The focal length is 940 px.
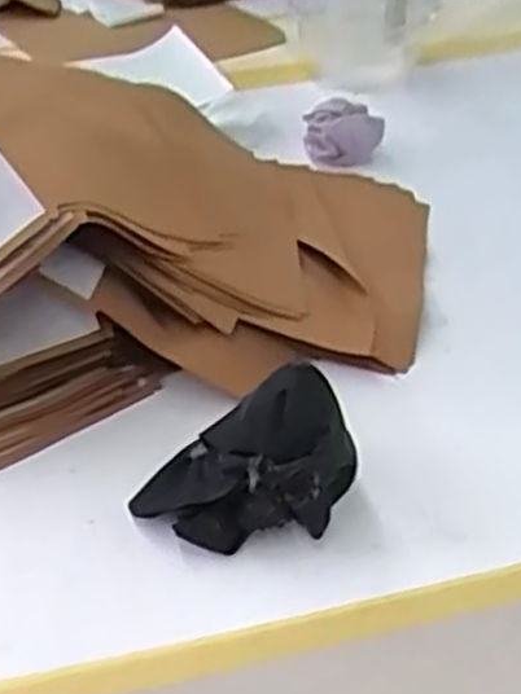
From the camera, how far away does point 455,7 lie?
0.858m

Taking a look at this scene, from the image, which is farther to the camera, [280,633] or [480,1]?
[480,1]

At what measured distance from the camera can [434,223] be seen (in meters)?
0.604

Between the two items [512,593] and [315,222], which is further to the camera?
[315,222]

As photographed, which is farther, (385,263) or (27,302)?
(385,263)

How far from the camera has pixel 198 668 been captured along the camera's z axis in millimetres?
336

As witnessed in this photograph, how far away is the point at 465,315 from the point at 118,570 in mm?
251

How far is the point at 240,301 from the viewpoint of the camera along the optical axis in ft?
1.562

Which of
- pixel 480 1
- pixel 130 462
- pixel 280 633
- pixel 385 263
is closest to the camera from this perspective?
pixel 280 633

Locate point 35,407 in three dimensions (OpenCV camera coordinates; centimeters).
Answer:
(-10.7, 2.9, 44.0)

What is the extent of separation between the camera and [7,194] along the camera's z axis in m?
0.395

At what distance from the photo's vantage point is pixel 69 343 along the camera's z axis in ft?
1.438

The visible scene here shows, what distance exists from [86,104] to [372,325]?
0.641ft

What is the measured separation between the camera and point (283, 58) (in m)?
0.815

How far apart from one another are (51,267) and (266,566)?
163 mm

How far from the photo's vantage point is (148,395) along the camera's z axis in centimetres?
46.8

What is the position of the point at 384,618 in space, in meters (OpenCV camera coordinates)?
(0.048, 0.106, 0.361)

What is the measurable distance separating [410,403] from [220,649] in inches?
6.77

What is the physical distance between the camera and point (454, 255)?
57.1 centimetres

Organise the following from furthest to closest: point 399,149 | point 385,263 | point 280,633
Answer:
point 399,149, point 385,263, point 280,633

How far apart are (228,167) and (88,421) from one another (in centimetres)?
20.6

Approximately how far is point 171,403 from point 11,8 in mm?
566

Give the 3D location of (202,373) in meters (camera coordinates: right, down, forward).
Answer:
(-0.029, 0.014, 0.468)
